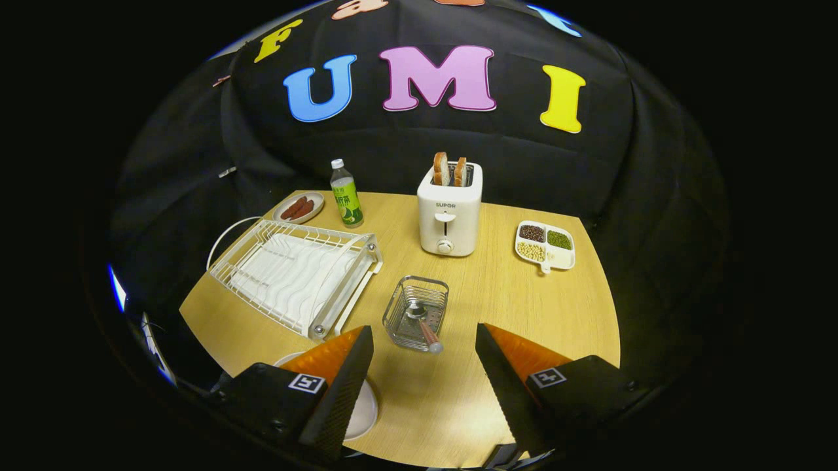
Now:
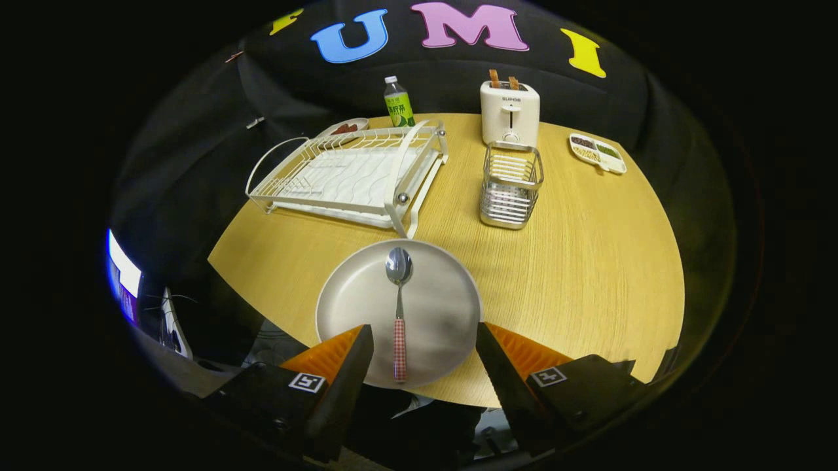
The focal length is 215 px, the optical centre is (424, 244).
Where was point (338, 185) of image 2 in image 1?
[282, 282]
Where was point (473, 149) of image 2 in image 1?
[410, 252]
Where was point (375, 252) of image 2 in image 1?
hidden
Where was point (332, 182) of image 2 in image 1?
[279, 275]
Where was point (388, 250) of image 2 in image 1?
hidden
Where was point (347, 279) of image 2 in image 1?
hidden
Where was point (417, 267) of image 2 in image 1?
hidden
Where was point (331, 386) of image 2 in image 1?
on the gripper
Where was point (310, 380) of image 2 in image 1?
on the gripper
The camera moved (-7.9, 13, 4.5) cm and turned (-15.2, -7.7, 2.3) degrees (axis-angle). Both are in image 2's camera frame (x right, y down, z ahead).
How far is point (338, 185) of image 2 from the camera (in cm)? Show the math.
In image 1: (282, 282)
Lens distortion: too large to triangulate
Depth by eye ≈ 40.1 cm
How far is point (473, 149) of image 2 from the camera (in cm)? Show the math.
In image 1: (410, 252)
Lens distortion: too large to triangulate
Depth by eye ≈ 41.3 cm
